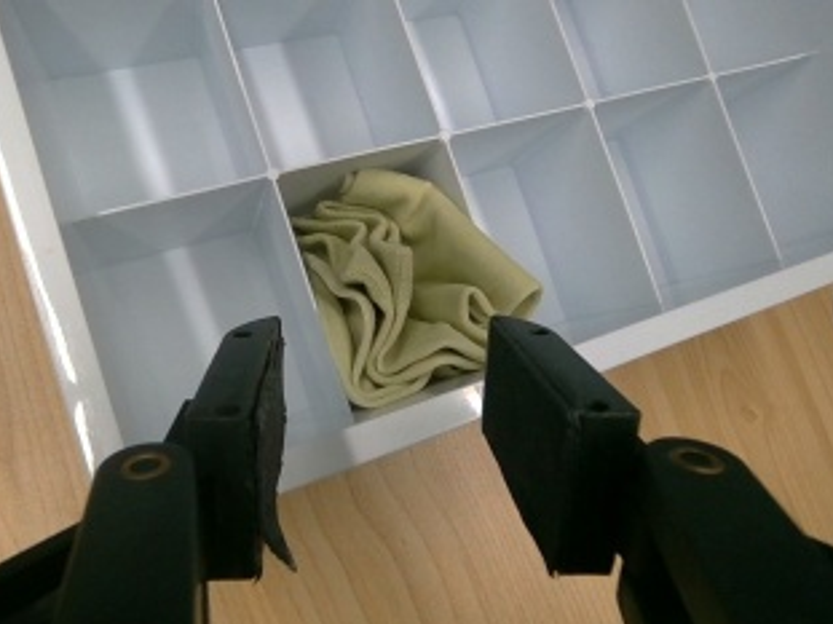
1. Is the soft yellow cloth at <392, 261> narrow enough to fit between fingers that open to 0.02 metres? (yes/no)
No.
2. Which 3D move takes the white divider at <496, 65> to the soft yellow cloth at <392, 261>, stated as camera left/right, up/down and forward/back distances? A rough figure will do.
0.05 metres left / 0.09 metres down / 0.07 metres back.
